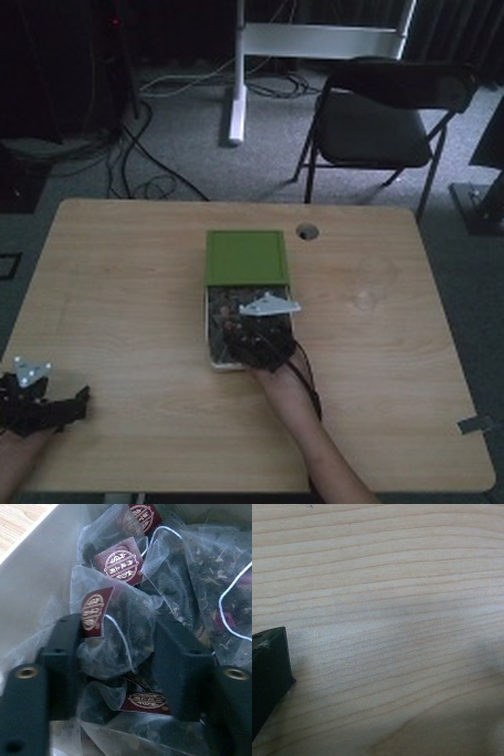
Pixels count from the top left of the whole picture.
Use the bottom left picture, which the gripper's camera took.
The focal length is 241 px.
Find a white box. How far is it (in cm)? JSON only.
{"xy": [18, 595], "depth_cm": 9.9}
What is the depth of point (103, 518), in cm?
11.2
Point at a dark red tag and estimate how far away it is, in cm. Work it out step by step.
Position in the image: (93, 610)
Opposite edges: (87, 637), (99, 589)
Span in the image = √((99 - 87)² + (637 - 589)²) = 49 px
True span ≈ 1.8 cm
Distance from the camera = focal length × true span / span in the image = 241 × 1.8 / 49 = 8.9 cm
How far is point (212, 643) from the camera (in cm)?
9.4
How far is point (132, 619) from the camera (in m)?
0.093
